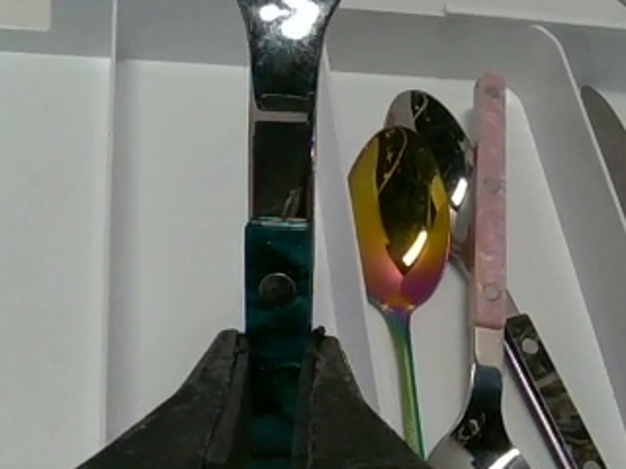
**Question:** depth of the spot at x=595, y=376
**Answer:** 278 mm.

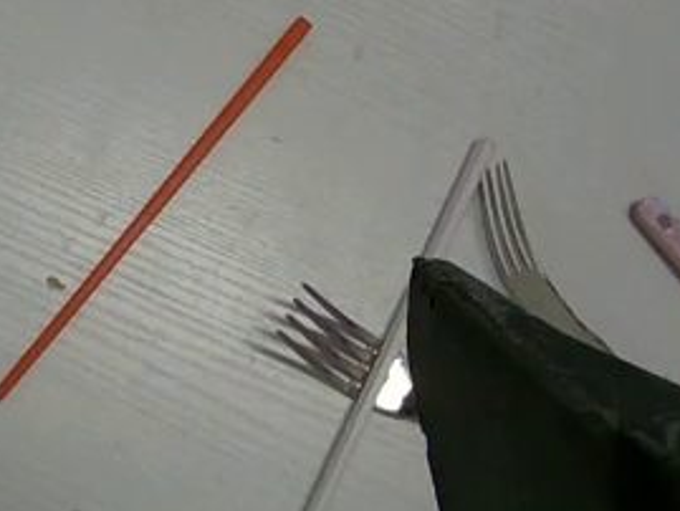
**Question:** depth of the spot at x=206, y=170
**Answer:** 376 mm.

